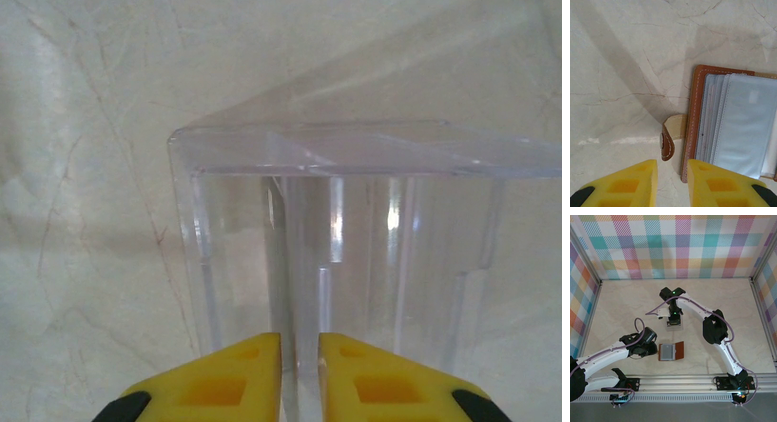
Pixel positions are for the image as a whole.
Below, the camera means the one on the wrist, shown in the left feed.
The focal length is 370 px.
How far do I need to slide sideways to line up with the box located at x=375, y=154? right 2.7 cm
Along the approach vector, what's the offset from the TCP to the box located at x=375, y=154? 5.9 cm
